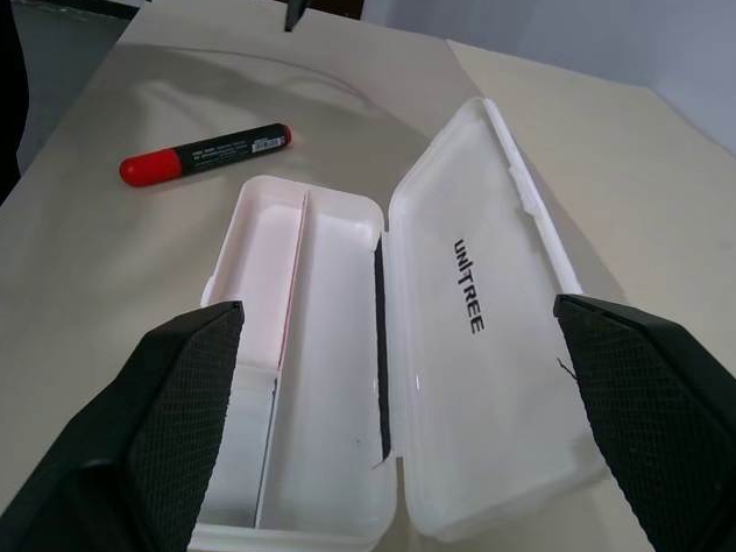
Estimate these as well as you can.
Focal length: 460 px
Ranking point <700, 135> and point <223, 122> by depth, the farther comes out as point <700, 135>.
Comparing point <283, 80> and point <409, 483>, the more distant object is point <283, 80>.
Of point <242, 253> and point <506, 245>, the one nearer the lens is point <506, 245>.
In the real scene, point <409, 483> and point <283, 80> are separated by 14 in, point to point.
The range from the camera to point <195, 85> is 14 in.
